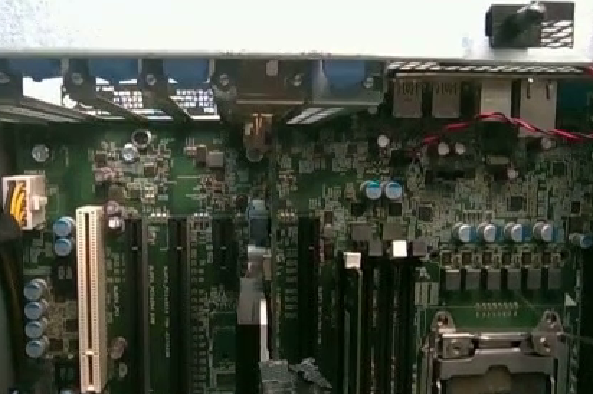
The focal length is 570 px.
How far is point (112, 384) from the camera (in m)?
0.274
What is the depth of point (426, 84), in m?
0.258
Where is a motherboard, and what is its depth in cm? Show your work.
Position in the image: (393, 248)
Opposite edges: (24, 254), (581, 272)
Span in the image = √((581 − 24)² + (272 − 254)²) = 557 px
True span ≈ 27.4 cm
Depth = focal length × true span ÷ span in the image = 570 × 27.4 ÷ 557 = 28.0 cm
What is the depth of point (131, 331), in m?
0.272
